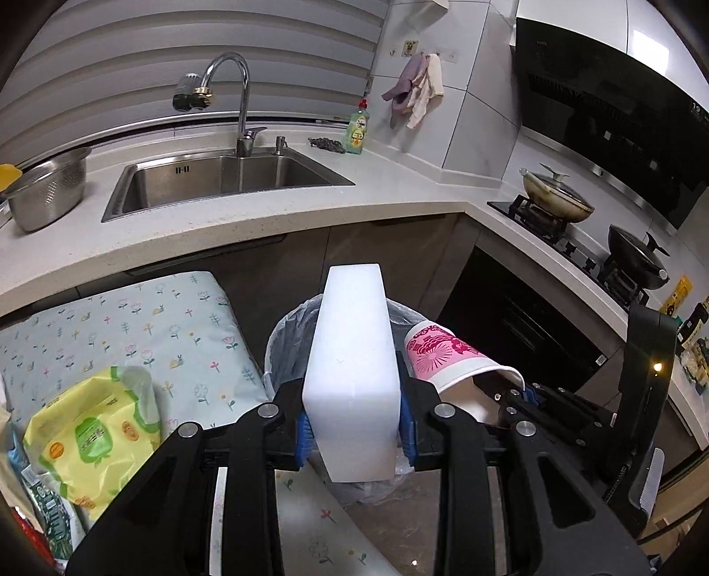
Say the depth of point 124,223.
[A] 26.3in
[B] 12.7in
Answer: B
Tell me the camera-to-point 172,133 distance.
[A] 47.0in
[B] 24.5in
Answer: B
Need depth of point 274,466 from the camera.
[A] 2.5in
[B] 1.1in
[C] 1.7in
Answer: A
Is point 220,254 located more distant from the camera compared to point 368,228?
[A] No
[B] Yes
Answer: A
